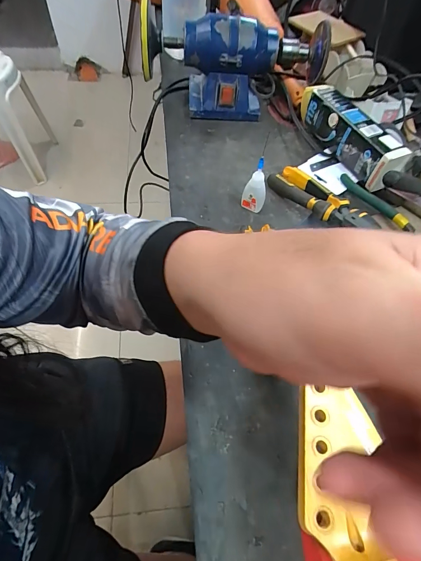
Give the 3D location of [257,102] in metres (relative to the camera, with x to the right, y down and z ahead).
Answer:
(0.093, -0.355, 0.637)

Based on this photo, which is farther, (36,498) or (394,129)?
(394,129)

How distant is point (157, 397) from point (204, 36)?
2.023 ft

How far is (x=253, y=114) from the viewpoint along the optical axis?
607 millimetres

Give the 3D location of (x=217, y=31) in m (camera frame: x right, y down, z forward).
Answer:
(0.011, -0.408, 0.523)

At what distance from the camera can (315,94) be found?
0.541 m

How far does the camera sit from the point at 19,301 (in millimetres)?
260

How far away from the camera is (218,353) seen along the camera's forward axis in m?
0.374

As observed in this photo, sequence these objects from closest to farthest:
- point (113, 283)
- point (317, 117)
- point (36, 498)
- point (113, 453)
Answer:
1. point (113, 283)
2. point (36, 498)
3. point (113, 453)
4. point (317, 117)

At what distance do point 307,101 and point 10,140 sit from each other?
1453 millimetres

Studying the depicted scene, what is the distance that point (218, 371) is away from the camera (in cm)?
36.6

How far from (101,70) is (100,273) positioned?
2.421 meters

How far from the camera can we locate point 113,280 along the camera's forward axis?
250 mm

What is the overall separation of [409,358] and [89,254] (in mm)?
270

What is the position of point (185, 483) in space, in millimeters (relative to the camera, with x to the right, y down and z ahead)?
(-75, 598, 941)

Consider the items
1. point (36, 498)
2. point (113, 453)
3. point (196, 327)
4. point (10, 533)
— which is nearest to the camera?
point (196, 327)

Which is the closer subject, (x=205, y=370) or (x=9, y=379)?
(x=205, y=370)

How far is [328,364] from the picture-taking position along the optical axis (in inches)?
3.14

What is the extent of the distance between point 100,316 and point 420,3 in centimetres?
71.5

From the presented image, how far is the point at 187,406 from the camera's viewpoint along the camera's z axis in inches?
13.67

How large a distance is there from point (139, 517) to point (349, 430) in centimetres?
88.0

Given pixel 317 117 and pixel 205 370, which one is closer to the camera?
pixel 205 370

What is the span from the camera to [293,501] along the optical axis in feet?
0.984
